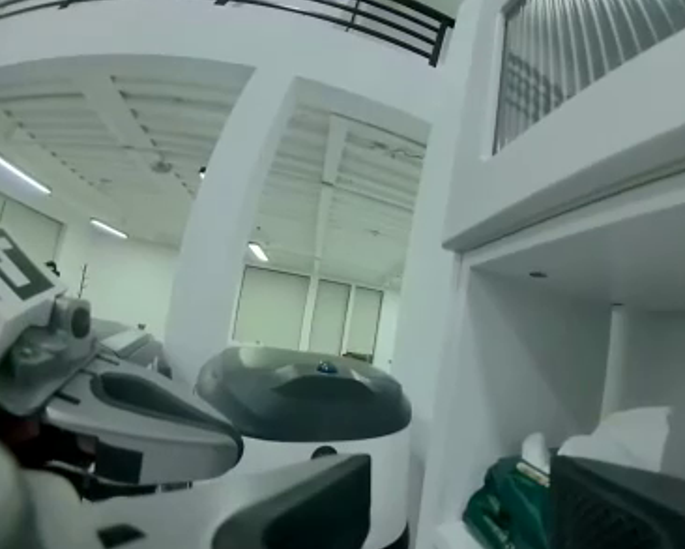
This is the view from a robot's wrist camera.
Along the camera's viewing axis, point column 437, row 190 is 112cm out.
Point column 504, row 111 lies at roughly 19cm from the camera.
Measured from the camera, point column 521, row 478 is 13cm away.
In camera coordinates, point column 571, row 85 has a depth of 12cm.
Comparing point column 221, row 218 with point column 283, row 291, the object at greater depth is point column 283, row 291.
